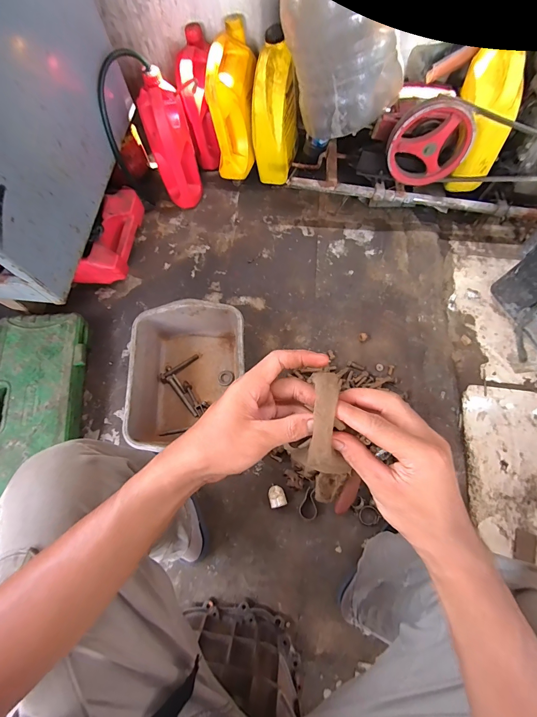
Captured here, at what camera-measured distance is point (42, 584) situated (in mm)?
230

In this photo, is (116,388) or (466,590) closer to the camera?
(466,590)

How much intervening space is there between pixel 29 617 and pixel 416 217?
113.4 centimetres

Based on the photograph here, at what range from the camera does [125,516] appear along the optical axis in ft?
0.793

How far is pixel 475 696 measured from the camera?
225 millimetres

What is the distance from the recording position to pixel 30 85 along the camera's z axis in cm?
56.7

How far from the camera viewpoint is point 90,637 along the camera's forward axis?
278 millimetres

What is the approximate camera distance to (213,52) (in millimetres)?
747

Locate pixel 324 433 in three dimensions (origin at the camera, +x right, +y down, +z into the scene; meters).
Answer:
(0.043, 0.058, 0.243)

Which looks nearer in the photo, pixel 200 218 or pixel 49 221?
pixel 49 221

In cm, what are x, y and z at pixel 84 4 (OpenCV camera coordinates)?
(-36.8, -70.5, 62.8)

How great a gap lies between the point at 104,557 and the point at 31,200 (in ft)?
2.131

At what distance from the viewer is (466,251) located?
0.950 m

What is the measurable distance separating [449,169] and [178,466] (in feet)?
3.101

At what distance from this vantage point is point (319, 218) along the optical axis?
3.246 ft

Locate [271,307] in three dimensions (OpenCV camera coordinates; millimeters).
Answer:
(8, -143, 890)

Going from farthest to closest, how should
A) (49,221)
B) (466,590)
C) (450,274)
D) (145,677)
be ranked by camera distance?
(450,274) > (49,221) > (145,677) > (466,590)

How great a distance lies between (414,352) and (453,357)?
0.371 ft

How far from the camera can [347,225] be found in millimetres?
975

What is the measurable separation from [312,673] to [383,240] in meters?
1.048

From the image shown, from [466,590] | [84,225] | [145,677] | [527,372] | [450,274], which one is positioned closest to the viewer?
[466,590]

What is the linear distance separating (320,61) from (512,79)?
39.8 centimetres
